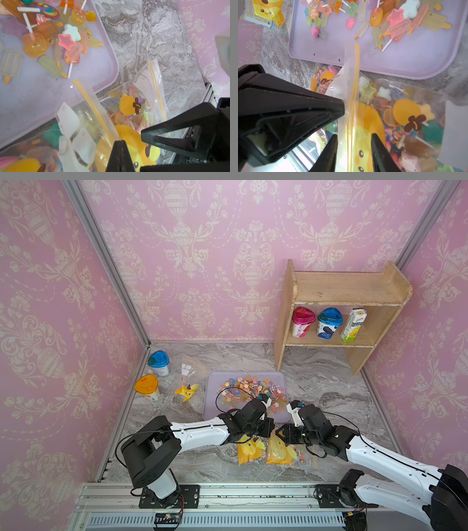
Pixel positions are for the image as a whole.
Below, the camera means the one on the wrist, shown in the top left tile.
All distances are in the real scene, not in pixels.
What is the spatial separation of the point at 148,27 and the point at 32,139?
302 mm

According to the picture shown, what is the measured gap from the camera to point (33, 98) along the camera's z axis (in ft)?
0.415

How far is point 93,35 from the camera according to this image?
17.7 cm

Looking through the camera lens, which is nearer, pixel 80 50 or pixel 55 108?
pixel 55 108

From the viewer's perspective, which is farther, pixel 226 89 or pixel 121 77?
pixel 226 89

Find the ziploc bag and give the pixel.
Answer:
[83,110]

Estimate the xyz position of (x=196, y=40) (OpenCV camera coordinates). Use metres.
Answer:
(0.363, -0.187, 0.448)

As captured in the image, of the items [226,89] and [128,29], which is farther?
[226,89]

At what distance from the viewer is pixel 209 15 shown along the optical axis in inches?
15.34

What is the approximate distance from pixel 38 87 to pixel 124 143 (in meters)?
0.116

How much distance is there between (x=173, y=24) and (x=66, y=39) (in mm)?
363

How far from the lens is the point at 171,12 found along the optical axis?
13.97 inches

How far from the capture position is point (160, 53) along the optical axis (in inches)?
11.13

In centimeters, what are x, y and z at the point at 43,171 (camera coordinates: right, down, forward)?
(-5.8, 6.5, 8.9)

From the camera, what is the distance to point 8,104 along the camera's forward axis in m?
0.115

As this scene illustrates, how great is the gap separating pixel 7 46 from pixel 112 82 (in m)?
0.128

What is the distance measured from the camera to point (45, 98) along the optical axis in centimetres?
13.2

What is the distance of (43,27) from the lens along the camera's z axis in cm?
12.7
